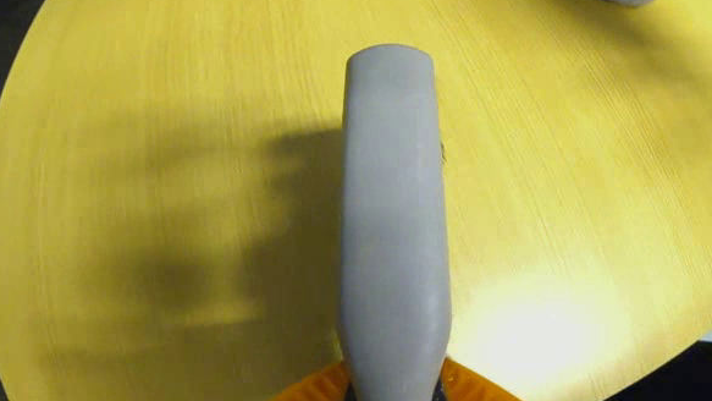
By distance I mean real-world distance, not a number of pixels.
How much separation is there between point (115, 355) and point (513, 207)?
0.260 meters

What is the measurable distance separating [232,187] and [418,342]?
0.158m

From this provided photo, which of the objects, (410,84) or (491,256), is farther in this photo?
(491,256)

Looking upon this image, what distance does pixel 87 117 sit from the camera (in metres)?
0.238

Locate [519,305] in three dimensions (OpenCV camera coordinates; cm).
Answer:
(8.9, 6.7, 19.7)

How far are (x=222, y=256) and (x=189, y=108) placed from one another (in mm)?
115

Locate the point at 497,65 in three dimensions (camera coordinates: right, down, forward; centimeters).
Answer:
(10.2, -11.2, 25.5)

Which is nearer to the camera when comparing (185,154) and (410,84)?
(410,84)

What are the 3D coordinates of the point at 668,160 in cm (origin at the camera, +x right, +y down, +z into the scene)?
(23.8, -3.2, 22.8)

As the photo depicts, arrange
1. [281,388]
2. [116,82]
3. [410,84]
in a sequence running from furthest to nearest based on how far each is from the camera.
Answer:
[116,82] → [281,388] → [410,84]

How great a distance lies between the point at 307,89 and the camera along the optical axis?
0.801 feet

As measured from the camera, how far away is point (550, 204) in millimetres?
217

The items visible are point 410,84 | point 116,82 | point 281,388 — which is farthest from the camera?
point 116,82

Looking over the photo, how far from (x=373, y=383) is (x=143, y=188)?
0.194 m

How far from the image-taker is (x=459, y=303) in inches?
7.80

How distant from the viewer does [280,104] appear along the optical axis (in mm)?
240

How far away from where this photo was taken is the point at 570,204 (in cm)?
21.7

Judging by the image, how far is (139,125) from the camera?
9.27 inches

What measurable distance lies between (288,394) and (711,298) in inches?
11.39

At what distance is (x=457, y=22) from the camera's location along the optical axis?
0.270 m

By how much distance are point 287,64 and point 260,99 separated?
0.120 ft

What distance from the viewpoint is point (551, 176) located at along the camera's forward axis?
0.224 m
